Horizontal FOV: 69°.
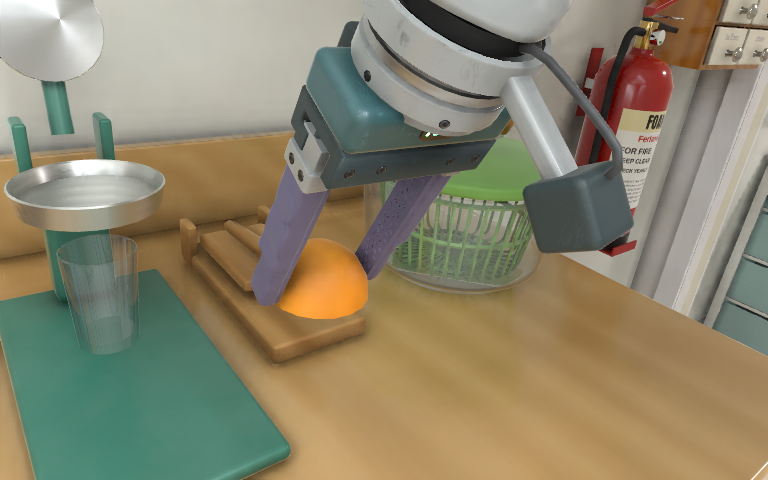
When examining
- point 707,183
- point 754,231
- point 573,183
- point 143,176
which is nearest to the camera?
point 573,183

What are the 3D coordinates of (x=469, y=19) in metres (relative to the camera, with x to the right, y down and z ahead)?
(0.026, -0.067, 0.172)

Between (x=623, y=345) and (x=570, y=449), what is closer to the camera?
(x=570, y=449)

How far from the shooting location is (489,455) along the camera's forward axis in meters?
0.423

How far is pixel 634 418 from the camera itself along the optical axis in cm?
47.7

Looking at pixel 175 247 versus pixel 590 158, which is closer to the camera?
pixel 175 247

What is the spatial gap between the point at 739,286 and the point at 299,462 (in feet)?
7.481

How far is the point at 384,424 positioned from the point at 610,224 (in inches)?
12.45

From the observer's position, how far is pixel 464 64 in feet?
0.577

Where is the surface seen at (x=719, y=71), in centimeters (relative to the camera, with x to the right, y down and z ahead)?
(85.5, -42.9, 142.8)

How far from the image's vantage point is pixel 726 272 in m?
2.184

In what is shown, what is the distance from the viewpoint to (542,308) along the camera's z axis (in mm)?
628

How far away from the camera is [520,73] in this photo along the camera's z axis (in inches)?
7.25

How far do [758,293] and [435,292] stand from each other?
201.7 centimetres

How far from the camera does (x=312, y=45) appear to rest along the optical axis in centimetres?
75.7

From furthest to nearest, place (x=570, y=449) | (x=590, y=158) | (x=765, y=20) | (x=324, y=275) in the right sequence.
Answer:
(x=765, y=20), (x=590, y=158), (x=570, y=449), (x=324, y=275)

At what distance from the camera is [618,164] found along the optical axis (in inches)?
6.56

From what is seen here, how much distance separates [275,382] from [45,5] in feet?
1.153

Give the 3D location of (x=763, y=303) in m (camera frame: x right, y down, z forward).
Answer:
(1.432, 0.240, 2.114)

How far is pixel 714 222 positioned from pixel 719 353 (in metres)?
1.153

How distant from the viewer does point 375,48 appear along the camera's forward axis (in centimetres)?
19.2

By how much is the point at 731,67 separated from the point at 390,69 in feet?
4.321

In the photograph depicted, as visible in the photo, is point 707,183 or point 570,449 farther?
point 707,183
